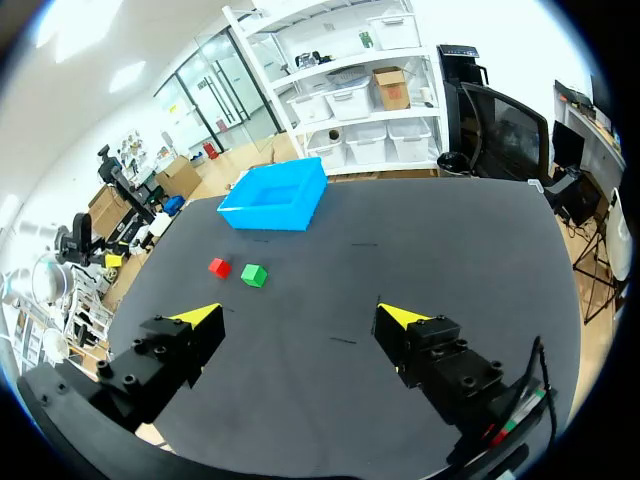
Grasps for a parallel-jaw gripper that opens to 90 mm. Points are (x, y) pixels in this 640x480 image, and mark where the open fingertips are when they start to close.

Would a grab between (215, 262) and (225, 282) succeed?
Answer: Yes

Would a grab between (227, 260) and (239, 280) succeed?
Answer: No

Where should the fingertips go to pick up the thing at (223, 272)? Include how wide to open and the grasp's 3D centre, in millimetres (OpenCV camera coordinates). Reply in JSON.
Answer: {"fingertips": [[218, 283], [228, 258]], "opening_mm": 65, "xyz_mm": [-180, 78, 419]}

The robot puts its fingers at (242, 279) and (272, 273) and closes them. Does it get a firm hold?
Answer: Yes

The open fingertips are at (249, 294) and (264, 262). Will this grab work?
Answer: Yes

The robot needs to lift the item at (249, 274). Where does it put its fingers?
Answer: [[243, 285], [270, 269]]

